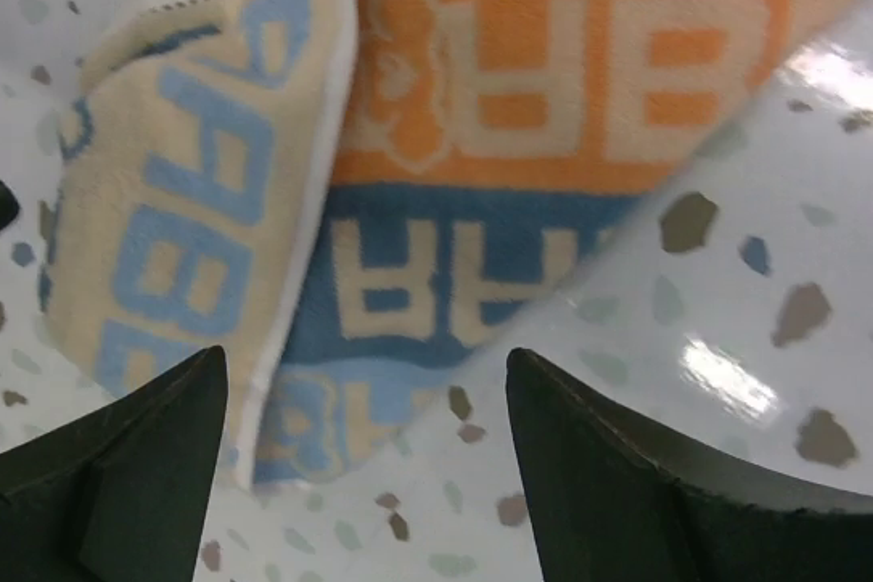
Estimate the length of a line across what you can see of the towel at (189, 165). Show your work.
True size ≈ 8.0 cm
Endpoints: (59, 136), (324, 196)
Size in the image = √((324 - 59)² + (196 - 136)²) = 272 px
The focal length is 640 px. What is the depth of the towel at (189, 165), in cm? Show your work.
Distance = focal length · true size / size in the image = 640 · 8.0 / 272 = 18.8 cm
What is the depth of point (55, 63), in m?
0.254
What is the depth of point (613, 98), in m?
0.161
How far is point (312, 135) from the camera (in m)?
0.171
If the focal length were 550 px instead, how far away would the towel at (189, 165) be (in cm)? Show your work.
Distance = focal length · true size / size in the image = 550 · 8.0 / 272 = 16.2 cm
